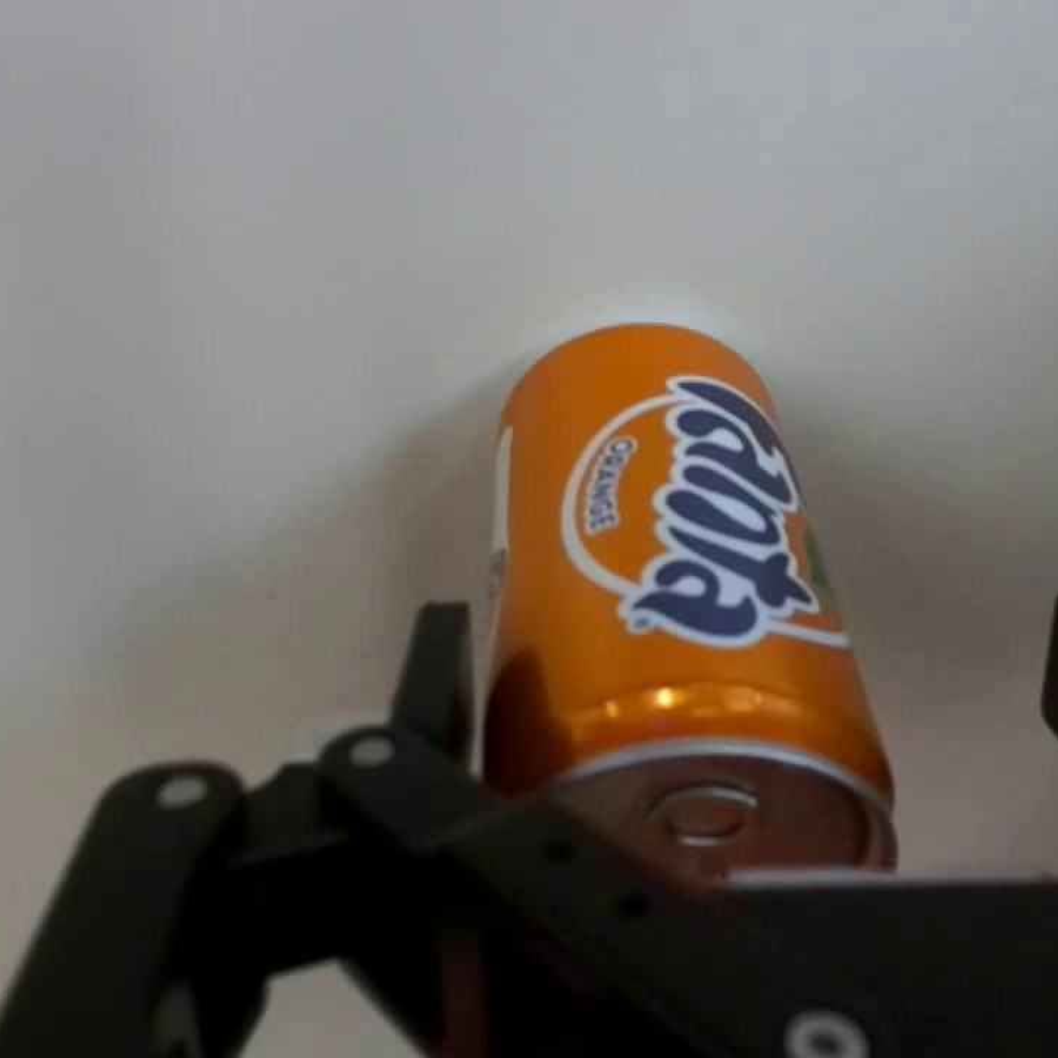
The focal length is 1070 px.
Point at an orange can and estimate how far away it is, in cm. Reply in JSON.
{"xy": [675, 678], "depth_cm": 13.6}
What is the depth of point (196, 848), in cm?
9.8
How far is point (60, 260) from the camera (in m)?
0.201
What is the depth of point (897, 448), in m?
0.233
